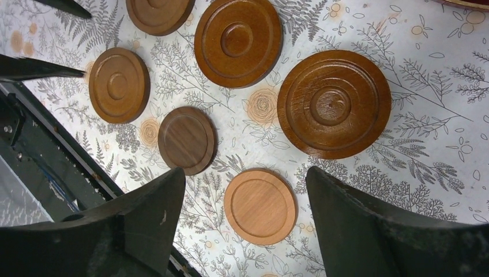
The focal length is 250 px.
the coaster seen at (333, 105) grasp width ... 0.11 m
